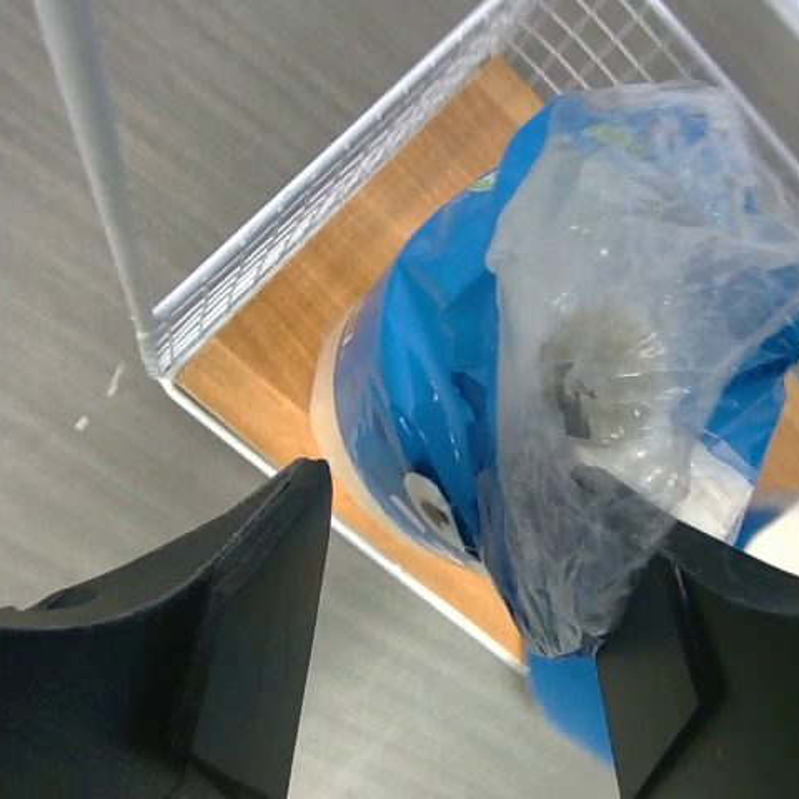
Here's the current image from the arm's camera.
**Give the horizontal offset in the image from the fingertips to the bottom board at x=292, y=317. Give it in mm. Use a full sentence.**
The lateral shift required before the jaws line up with the bottom board at x=292, y=317 is 59 mm left.

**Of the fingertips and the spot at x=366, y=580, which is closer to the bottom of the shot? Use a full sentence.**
The spot at x=366, y=580 is closer to the bottom edge than the fingertips.

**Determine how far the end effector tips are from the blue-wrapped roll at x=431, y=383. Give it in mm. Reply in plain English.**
Distance from the fingertips to the blue-wrapped roll at x=431, y=383: 42 mm.

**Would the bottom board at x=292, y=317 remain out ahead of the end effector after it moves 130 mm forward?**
no

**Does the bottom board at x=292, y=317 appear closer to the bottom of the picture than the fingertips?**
No.

